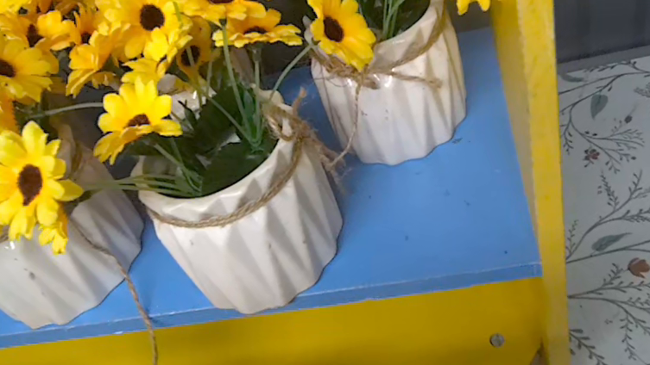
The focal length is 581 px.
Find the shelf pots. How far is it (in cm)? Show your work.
Location: (255, 238)
Edge pixels: (179, 263), (332, 194)
Apparent size = sqrt((332 - 179)^2 + (263 - 194)^2) = 168 px
Physical size: about 8.4 cm
Depth = focal length * physical size / apparent size = 581 * 8.4 / 168 = 29.1 cm
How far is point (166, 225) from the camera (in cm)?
28.3
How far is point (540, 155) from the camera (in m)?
0.245
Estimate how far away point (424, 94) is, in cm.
33.4
